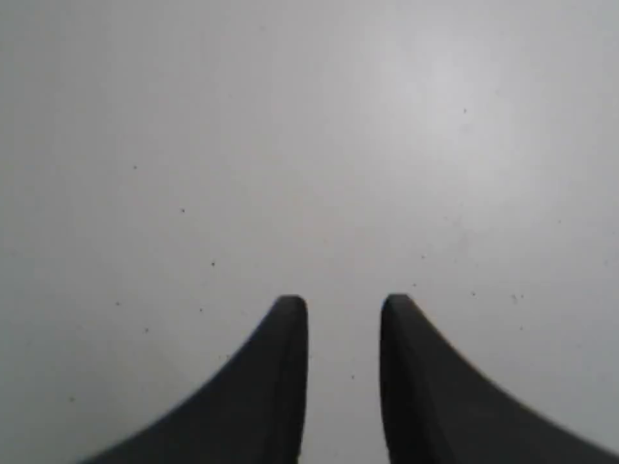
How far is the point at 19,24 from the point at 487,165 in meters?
0.178

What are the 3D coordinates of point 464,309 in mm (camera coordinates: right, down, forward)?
(58, 29, 218)

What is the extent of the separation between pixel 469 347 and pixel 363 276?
0.157 ft

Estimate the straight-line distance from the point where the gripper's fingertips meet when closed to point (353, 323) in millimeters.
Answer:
95

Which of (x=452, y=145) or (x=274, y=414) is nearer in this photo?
(x=274, y=414)

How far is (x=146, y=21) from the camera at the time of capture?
212 millimetres

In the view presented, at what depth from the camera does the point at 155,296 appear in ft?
0.703

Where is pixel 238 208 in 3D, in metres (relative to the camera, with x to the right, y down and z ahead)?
(-0.026, -0.009, 0.215)

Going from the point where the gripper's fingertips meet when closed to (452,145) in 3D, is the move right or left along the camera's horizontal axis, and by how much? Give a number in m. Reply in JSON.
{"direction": "right", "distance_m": 0.047}

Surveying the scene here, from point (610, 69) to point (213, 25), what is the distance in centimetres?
15.3

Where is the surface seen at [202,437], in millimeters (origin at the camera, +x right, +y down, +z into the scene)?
(-12, 23, 68)

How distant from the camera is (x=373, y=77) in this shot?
21.5 cm

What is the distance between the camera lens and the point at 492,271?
0.716ft

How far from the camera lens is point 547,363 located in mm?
220

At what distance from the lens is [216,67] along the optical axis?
213 mm

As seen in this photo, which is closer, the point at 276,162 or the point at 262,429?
the point at 262,429

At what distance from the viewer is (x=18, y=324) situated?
0.698 ft

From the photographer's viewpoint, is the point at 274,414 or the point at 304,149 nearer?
the point at 274,414

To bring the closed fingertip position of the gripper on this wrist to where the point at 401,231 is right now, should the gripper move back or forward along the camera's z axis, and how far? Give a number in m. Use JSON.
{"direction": "forward", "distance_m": 0.094}

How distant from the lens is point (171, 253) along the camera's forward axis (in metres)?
0.214

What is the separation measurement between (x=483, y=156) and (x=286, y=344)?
14.8 centimetres

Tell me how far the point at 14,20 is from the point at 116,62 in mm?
38

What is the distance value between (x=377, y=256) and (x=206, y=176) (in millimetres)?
70

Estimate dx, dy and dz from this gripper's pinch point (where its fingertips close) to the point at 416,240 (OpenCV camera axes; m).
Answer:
(0.032, -0.019, 0.094)

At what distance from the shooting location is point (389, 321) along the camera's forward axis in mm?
106
